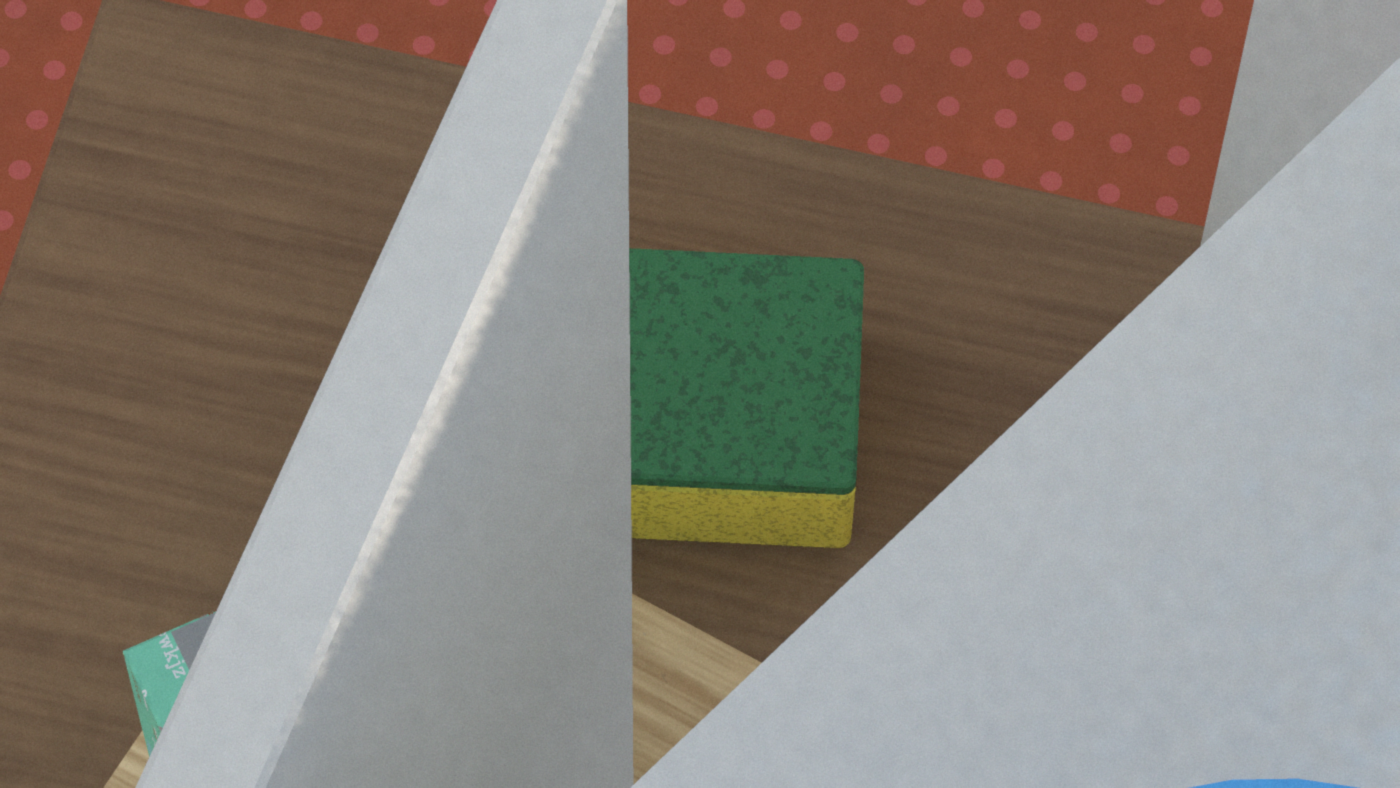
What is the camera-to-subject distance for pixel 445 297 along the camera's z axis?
0.585 meters

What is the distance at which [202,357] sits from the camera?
4.139ft

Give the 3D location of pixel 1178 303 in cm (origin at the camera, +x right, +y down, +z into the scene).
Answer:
(5.8, -1.1, 58.5)

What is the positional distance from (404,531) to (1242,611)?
101 mm

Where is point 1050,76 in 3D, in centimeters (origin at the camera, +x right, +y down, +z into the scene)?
(17.2, -15.6, 237.3)

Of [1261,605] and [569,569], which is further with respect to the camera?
[569,569]

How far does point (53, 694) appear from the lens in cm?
122.0

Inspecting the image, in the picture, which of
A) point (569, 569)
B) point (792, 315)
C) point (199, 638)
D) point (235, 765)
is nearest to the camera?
point (235, 765)

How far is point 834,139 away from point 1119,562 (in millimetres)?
1792

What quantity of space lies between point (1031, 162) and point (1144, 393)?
1.779 metres

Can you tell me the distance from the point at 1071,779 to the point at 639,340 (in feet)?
2.190

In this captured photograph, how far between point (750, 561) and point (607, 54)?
634 mm

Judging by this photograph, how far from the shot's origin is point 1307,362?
0.582 metres

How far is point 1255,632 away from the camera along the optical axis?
56.7 centimetres

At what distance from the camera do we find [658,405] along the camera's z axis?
121.3 cm

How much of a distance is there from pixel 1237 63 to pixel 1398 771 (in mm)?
1839

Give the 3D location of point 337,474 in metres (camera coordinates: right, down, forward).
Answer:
(-0.043, 0.010, 0.574)

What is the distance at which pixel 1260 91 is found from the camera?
3.826 feet

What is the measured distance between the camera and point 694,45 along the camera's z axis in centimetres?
237.9

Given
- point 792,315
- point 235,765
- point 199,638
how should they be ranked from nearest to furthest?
point 235,765, point 199,638, point 792,315

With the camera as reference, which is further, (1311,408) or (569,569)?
(569,569)

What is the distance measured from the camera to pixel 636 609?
4.038 ft

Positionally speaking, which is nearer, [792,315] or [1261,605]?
[1261,605]
